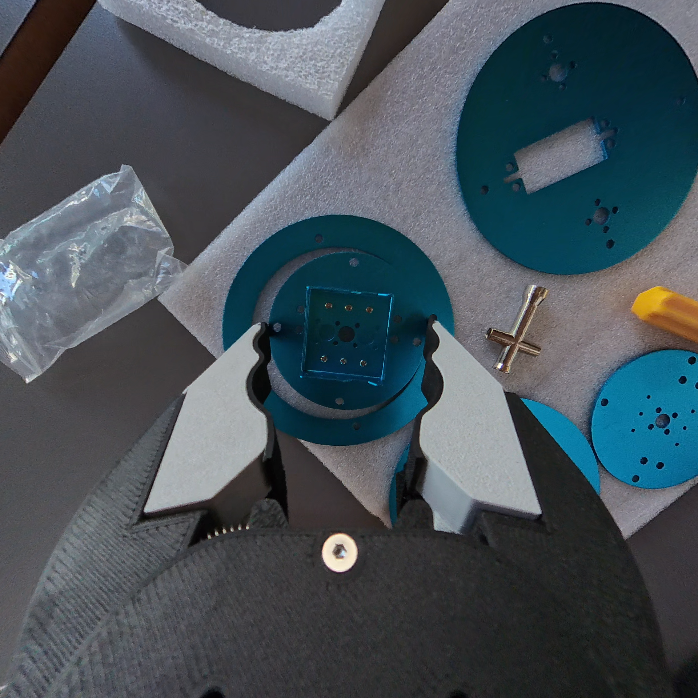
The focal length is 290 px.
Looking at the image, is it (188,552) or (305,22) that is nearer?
(188,552)

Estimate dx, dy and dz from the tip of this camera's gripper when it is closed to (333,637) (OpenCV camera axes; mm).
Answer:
(-2, 55, -111)

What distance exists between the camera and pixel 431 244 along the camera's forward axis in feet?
0.491

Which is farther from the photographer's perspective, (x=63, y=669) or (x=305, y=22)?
(x=305, y=22)

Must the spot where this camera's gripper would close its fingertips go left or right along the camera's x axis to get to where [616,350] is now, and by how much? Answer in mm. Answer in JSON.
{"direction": "right", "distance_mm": 145}

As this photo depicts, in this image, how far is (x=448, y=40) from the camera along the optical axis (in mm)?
137

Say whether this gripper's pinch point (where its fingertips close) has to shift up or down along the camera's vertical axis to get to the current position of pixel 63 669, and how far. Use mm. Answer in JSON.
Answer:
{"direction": "down", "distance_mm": 59}

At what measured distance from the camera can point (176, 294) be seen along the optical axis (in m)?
0.151

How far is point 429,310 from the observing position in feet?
0.498

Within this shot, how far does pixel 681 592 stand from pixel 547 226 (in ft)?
0.796

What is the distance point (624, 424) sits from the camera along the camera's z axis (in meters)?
0.163

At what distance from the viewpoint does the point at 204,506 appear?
6.2cm

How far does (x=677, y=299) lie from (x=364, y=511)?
0.192 meters

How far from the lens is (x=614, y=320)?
0.513ft

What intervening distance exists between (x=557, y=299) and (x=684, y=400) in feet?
0.302

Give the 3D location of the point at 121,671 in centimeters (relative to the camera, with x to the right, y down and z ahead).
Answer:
(-3.0, 4.3, 3.9)

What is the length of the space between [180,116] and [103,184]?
0.049m

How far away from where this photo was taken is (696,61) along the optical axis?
0.458 ft

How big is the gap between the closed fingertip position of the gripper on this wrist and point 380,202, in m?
0.061

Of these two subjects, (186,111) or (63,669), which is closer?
(63,669)

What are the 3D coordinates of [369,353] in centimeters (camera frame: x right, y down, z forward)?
(1.0, 0.2, 15.1)

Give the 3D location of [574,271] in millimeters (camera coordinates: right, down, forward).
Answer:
(116, -40, 151)

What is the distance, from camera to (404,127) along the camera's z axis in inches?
5.57

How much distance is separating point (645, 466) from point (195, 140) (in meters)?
0.296

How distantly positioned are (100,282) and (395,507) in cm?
19.5
